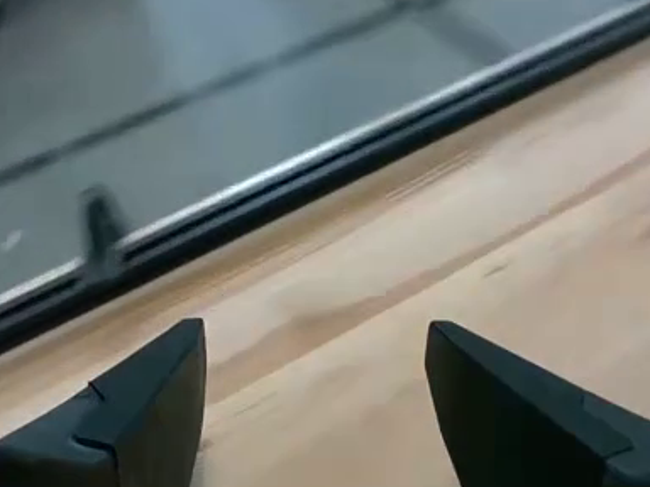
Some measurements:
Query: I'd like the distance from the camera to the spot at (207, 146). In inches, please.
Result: Close to 61 in.
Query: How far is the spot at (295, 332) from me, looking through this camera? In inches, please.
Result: 12 in, roughly.
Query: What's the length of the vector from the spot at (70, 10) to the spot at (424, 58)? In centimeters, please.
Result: Roughly 138 cm in a straight line.
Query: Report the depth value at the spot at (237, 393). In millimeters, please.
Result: Close to 293 mm.
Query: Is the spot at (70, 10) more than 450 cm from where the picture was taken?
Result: Nope.
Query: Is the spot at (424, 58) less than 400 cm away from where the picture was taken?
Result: Yep.
